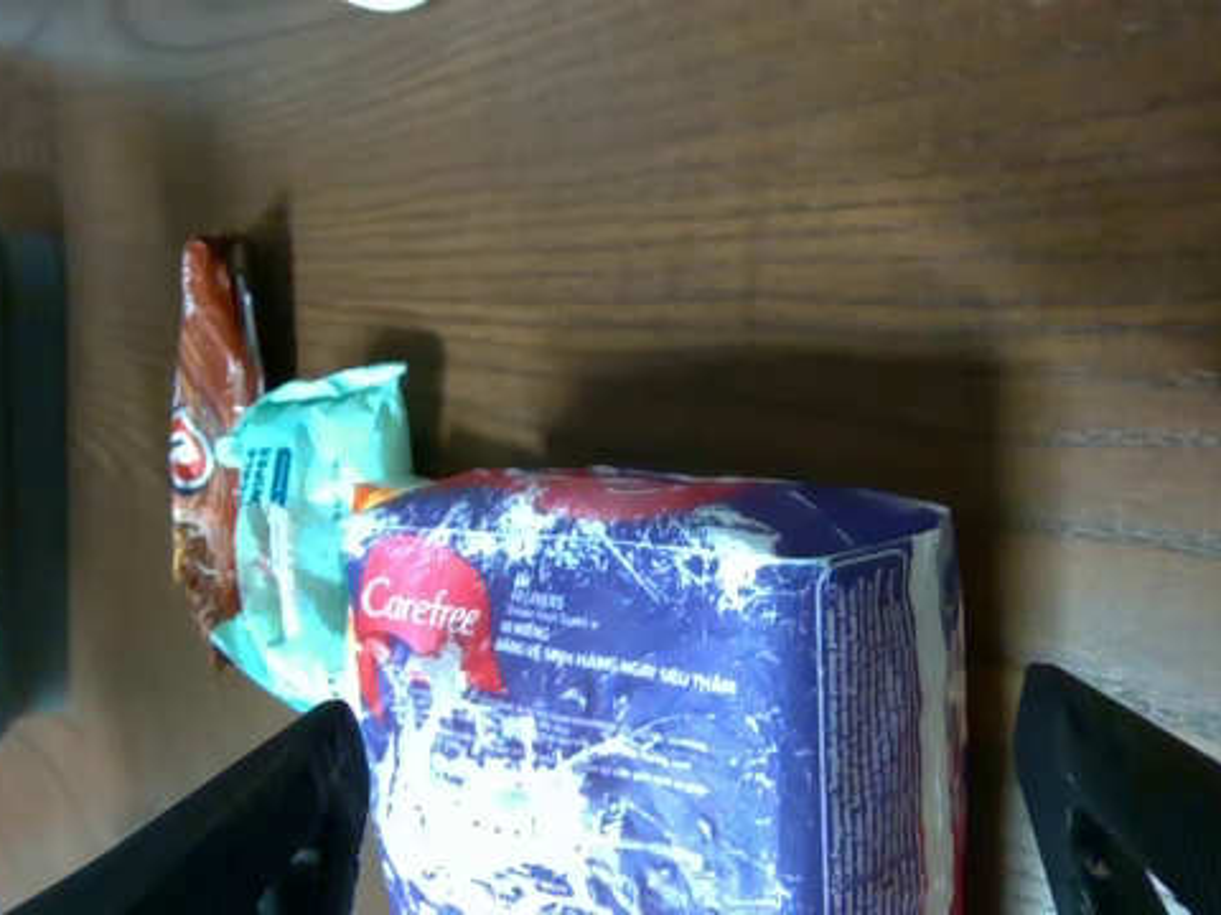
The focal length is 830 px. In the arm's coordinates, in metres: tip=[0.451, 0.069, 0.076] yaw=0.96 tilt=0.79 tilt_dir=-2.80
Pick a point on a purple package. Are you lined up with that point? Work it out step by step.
Purple package: at (660, 697)
Where the gripper would land if lowered vertically: (809, 691)
Gap right in the image ≈ -0.024 m
Gap up in the image ≈ -0.004 m
Image right, in the arm's axes = (cos(yaw), sin(yaw)) = (cos(0.96), sin(0.96)) = (0.574, 0.819)
Image up, in the arm's axes = (-sin(yaw), cos(yaw)) = (-0.819, 0.574)
Move = gap right · image right + gap up · image up = -0.024 · (0.574, 0.819) + (-0.004) · (-0.819, 0.574) = (-0.011, -0.022) m
Target = tip + move = (0.451, 0.069) + (-0.011, -0.022) = (0.440, 0.047) m
Distance to move = √((-0.011)² + (-0.022)²) = 0.025 m
Lined up (within 0.02 m)? 0.025 ≥ 0.02, so no
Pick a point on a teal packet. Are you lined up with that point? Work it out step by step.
Teal packet: at (314, 443)
Where the gripper would land if lowered vertically: (809, 691)
Gap right in the image ≈ -0.183 m
Gap up in the image ≈ 0.037 m
Image right, in the arm's axes = (cos(yaw), sin(yaw)) = (cos(0.96), sin(0.96)) = (0.574, 0.819)
Image up, in the arm's axes = (-sin(yaw), cos(yaw)) = (-0.819, 0.574)
Move = gap right · image right + gap up · image up = -0.183 · (0.574, 0.819) + 0.037 · (-0.819, 0.574) = (-0.135, -0.129) m
Target = tip + move = (0.451, 0.069) + (-0.135, -0.129) = (0.316, -0.060) m
Distance to move = √((-0.135)² + (-0.129)²) = 0.187 m
Lined up (within 0.02 m)? 0.187 ≥ 0.02, so no
